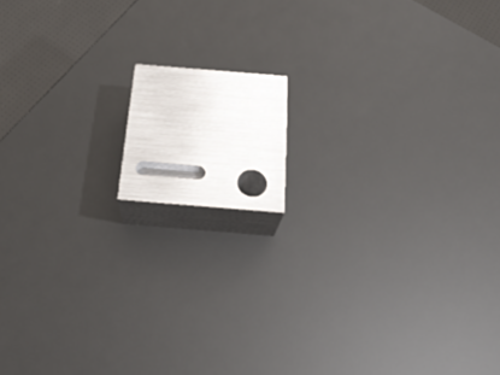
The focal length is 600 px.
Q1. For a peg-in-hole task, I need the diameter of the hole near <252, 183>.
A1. 2.3 cm

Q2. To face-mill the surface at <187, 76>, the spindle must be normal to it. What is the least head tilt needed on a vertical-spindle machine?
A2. 0°

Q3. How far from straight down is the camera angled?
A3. 25°

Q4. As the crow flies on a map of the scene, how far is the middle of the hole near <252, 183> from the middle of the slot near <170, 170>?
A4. 6.1 cm

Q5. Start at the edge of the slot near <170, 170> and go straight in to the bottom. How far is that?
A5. 1.1 cm

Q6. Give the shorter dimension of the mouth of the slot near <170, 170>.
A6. 1.2 cm

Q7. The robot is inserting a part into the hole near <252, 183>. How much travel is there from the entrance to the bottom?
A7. 4.2 cm

